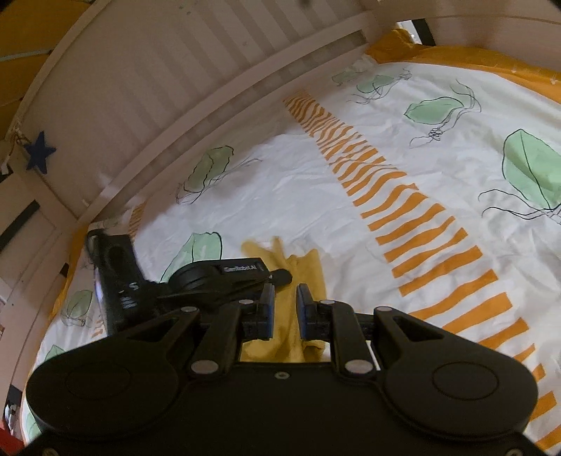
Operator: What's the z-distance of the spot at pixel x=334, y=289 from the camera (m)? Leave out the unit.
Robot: 0.302
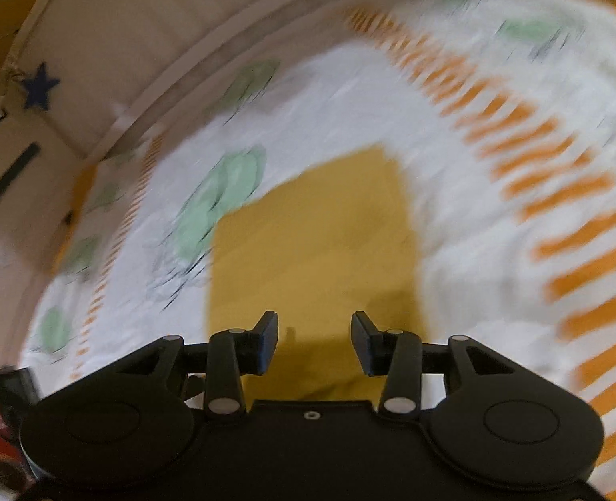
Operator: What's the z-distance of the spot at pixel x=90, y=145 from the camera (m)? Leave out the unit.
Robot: 1.106
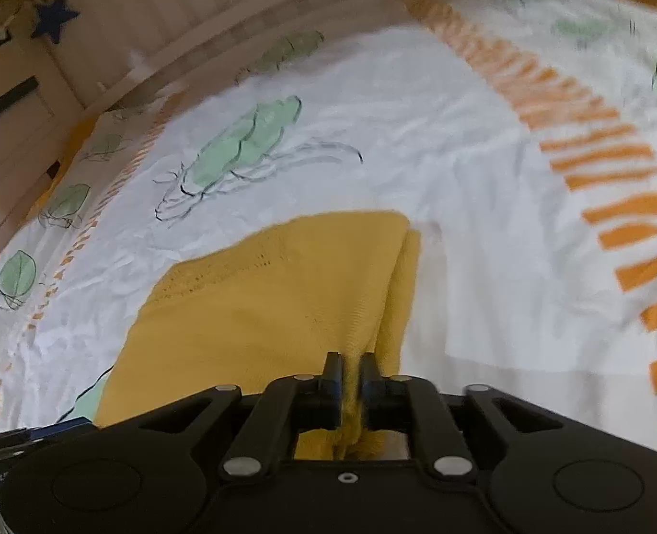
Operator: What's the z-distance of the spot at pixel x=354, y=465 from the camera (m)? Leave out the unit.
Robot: 0.058
